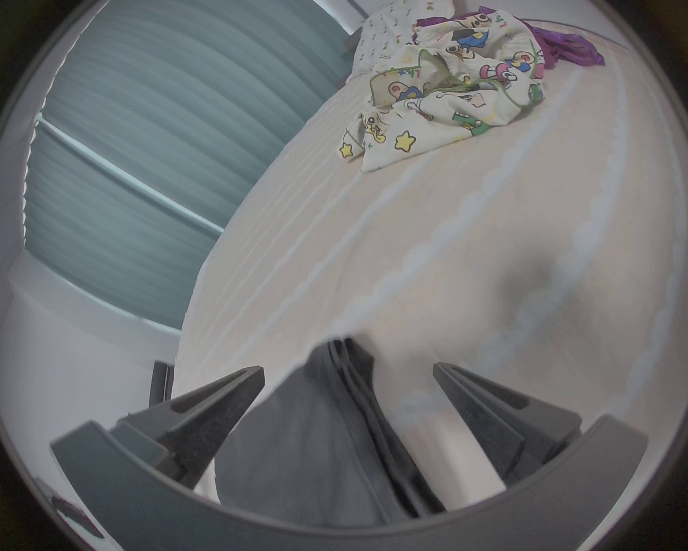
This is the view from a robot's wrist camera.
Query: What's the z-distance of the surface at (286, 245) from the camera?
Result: about 0.274 m
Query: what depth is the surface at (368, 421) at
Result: about 0.095 m
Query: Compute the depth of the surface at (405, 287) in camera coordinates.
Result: about 0.124 m
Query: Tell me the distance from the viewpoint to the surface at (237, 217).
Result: about 0.835 m
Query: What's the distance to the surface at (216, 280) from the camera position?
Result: about 0.558 m
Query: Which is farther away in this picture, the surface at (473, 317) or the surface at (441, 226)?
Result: the surface at (441, 226)
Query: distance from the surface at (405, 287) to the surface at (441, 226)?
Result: about 0.052 m
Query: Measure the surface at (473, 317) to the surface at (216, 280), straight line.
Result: about 0.688 m
